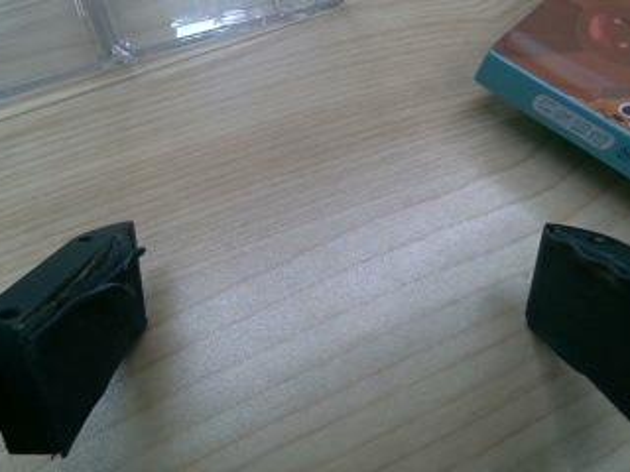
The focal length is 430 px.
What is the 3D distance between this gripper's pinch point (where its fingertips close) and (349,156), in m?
0.025

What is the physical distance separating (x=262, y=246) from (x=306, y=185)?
21mm

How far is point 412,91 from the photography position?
5.06 inches

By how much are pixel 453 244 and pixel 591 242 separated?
32mm

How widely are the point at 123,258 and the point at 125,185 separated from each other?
0.039 m

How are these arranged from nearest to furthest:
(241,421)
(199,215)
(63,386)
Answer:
(63,386) < (241,421) < (199,215)

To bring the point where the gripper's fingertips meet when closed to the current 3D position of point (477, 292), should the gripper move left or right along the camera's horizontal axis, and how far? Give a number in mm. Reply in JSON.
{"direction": "right", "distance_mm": 34}

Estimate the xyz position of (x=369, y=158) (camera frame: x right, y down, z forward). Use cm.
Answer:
(1.5, -2.1, 11.8)

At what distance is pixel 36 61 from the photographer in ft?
0.421

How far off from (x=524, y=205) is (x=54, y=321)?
108 mm

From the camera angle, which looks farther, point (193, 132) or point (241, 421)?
point (193, 132)

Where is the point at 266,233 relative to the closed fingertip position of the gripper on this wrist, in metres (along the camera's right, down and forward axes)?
(-0.016, -0.003, -0.005)

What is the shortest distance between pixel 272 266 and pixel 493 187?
0.202ft

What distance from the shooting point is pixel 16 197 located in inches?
4.25

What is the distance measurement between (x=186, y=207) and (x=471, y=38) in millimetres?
105

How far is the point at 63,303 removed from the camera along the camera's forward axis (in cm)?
6.2

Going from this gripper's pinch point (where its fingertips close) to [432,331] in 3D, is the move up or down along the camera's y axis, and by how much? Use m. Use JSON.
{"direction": "down", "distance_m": 0.020}

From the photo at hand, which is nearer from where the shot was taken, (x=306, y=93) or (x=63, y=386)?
(x=63, y=386)

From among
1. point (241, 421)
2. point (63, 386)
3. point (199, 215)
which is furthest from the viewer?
point (199, 215)

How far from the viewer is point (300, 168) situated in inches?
4.54

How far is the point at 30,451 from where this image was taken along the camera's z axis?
0.197 feet

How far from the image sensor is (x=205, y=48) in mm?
133

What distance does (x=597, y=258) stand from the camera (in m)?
0.075

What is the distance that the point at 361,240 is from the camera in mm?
107

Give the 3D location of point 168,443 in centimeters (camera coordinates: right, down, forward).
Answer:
(-3.0, 4.2, 8.5)

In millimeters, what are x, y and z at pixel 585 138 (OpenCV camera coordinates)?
(64, -23, 104)

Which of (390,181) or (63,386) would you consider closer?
(63,386)
